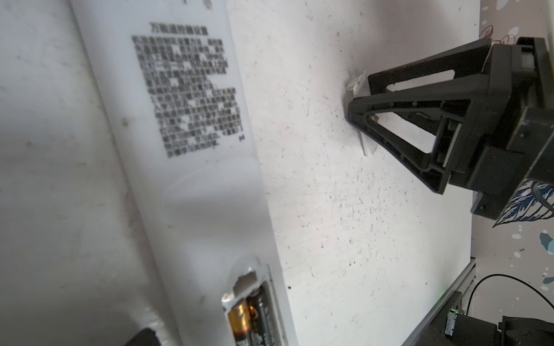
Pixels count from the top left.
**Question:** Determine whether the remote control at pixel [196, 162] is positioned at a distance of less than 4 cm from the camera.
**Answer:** No.

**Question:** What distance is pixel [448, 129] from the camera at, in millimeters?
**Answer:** 153 mm.

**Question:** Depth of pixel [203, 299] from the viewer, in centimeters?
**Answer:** 9.4 cm.

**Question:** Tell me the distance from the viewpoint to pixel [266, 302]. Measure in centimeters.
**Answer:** 11.5 cm.

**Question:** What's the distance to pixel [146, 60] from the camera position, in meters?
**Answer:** 0.083 m.

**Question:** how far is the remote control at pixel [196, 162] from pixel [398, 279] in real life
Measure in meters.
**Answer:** 0.265 m.

